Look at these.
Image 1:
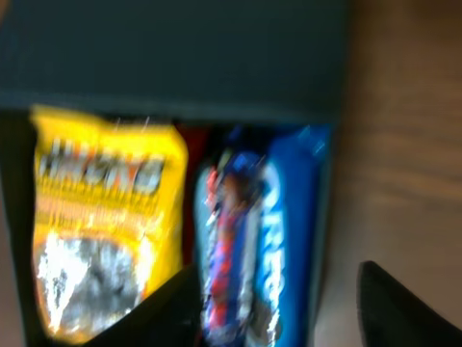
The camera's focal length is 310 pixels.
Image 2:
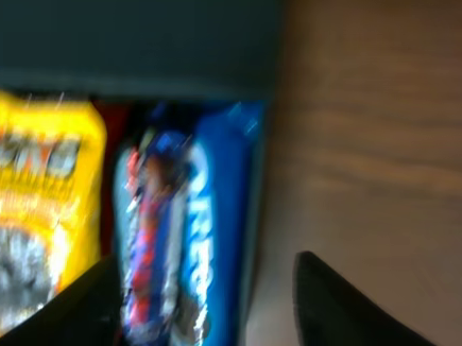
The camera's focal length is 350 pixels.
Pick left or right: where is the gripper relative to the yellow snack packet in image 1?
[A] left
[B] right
[B]
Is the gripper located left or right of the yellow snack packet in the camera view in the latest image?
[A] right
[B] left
[A]
